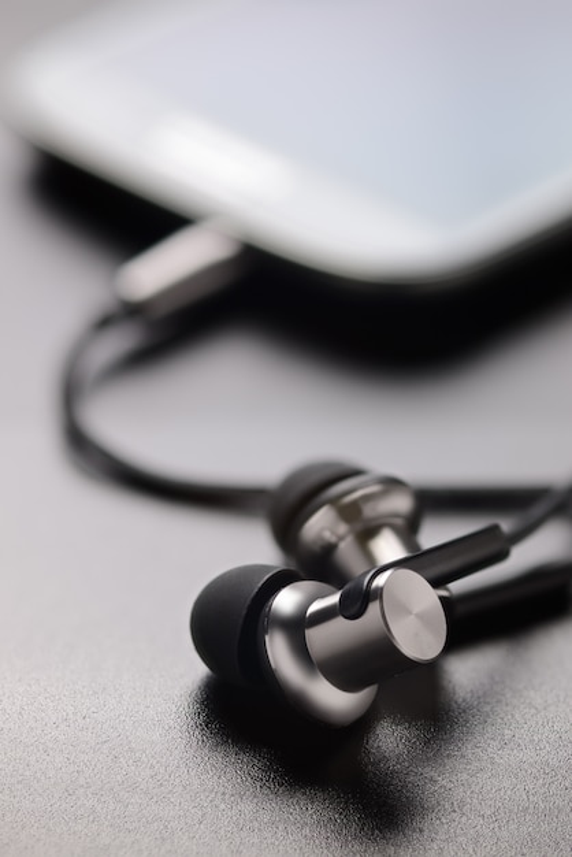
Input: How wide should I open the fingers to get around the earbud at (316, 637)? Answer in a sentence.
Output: That'd be about 1.3 centimetres.
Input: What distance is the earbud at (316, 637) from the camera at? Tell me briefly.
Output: Around 19.4 centimetres.
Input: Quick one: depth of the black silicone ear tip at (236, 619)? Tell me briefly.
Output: Close to 19.6 centimetres.
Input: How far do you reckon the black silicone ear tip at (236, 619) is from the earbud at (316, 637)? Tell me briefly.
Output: 0.8 centimetres
